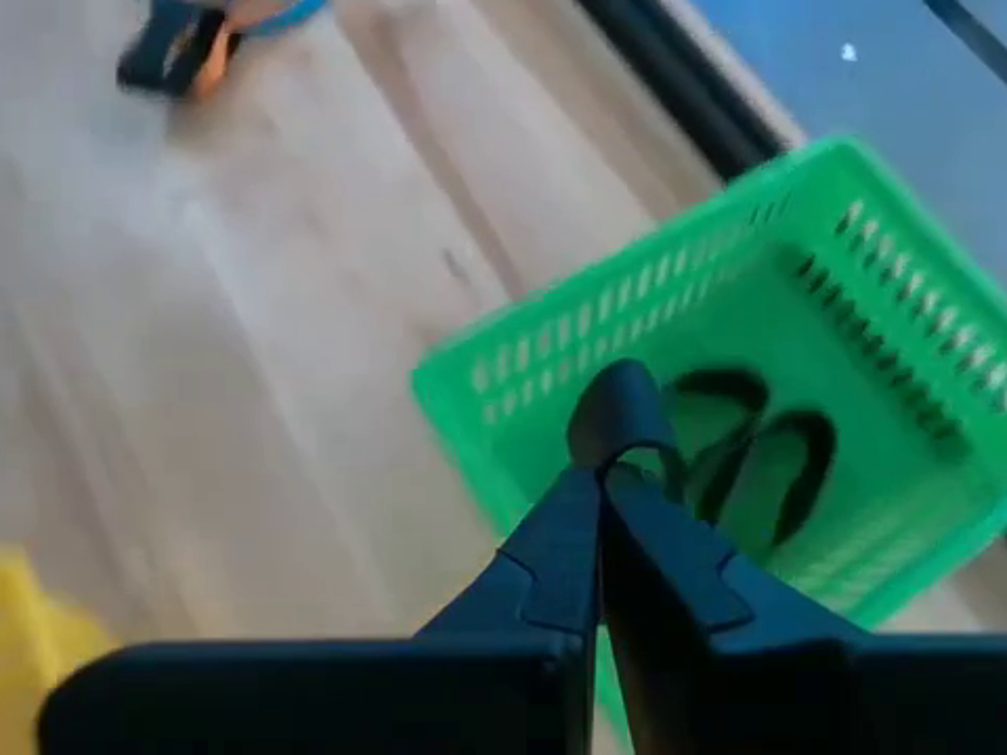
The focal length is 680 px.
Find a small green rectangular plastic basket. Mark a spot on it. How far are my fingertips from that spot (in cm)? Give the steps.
Where the fingertips would meet: at (606, 494), depth ≈ 10.9 cm
Small green rectangular plastic basket: at (905, 317), depth ≈ 21.0 cm
Forward = object depth - fingertip depth = 21.0 - 10.9 = 10.1 cm
Right of the fingertips ≈ 10.2 cm
Down from the fingertips ≈ -3.7 cm
Distance = sqrt(forward^2 + right^2 + down^2) = sqrt(10.1^2 + 10.2^2 + (-3.7)^2) = 14.8 cm
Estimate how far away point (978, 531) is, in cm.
16.2
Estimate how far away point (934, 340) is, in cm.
20.4
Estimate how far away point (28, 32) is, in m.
0.28
